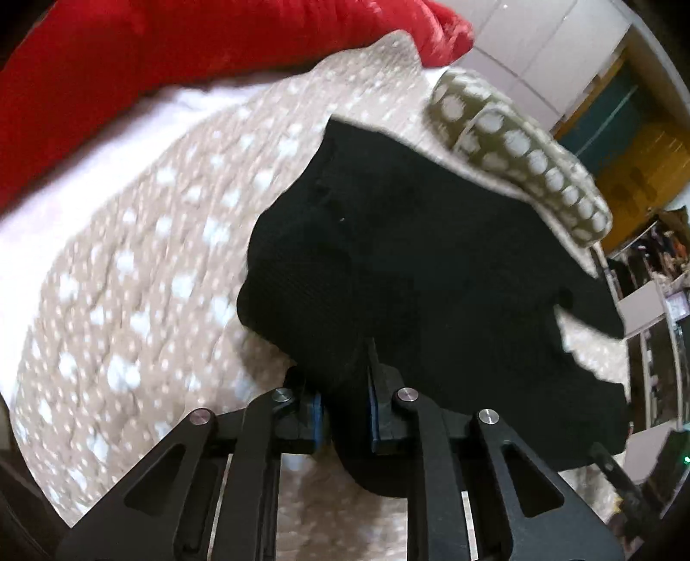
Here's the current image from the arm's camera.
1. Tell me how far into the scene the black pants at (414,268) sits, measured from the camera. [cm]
16.2 centimeters
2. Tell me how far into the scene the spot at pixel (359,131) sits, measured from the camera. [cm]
22.8 centimeters
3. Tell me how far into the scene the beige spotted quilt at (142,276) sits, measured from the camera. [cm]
10.9 centimeters
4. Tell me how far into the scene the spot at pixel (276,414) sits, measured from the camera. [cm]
7.2 centimeters
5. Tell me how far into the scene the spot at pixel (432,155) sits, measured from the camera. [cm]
28.0 centimeters
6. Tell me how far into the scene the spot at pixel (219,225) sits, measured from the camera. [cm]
14.4 centimeters
